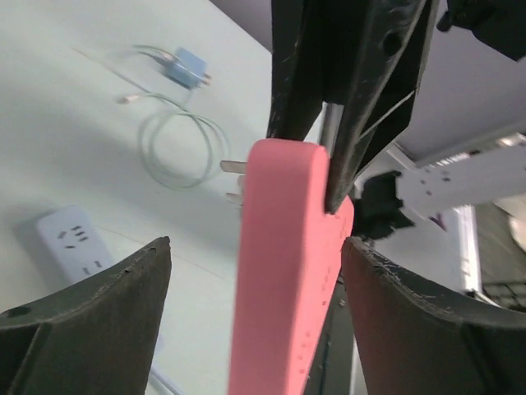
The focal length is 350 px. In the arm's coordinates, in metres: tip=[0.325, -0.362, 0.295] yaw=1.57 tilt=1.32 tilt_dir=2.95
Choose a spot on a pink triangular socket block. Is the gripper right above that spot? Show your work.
Pink triangular socket block: at (293, 236)
Spot straight below the gripper: (247, 246)
Gap right in the picture ≈ 0.014 m
Gap up in the picture ≈ 0.003 m
Picture right, in the arm's axes = (cos(yaw), sin(yaw)) = (cos(1.57), sin(1.57)) = (0.001, 1.000)
Picture up, in the arm's axes = (-sin(yaw), cos(yaw)) = (-1.000, 0.001)
Move = gap right * picture right + gap up * picture up = 0.014 * (0.001, 1.000) + 0.003 * (-1.000, 0.001) = (-0.003, 0.014) m
Goal = tip + move = (0.325, -0.362) + (-0.003, 0.014) = (0.322, -0.348) m
Distance to move = sqrt((-0.003)^2 + 0.014^2) = 0.014 m
Lined up (within 0.02 m)? 0.014 < 0.02, so yes
